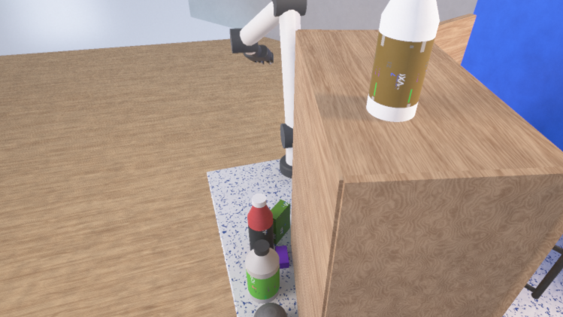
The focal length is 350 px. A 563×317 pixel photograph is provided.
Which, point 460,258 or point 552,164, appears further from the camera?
point 460,258

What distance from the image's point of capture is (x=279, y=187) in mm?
1018

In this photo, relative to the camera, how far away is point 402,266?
33.0 centimetres

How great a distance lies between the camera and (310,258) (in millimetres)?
470

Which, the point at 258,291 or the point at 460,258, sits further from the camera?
the point at 258,291

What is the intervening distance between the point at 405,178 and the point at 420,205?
34 millimetres

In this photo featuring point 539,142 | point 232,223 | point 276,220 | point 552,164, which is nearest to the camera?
point 552,164

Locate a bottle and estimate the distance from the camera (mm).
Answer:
(262,272), 666 mm

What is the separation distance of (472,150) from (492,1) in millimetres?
899

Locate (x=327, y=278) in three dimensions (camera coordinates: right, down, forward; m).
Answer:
(0.045, 0.119, 0.341)

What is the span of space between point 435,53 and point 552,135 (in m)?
0.60

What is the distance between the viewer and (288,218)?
33.79 inches

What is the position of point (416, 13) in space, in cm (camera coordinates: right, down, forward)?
(10.8, -11.6, 27.9)

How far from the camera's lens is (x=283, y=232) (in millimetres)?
862

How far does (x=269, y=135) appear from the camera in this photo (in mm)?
2942

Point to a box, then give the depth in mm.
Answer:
(280, 220), 820 mm

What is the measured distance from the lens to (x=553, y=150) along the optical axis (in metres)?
0.30

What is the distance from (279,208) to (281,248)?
3.63 inches

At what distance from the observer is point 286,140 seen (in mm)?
969
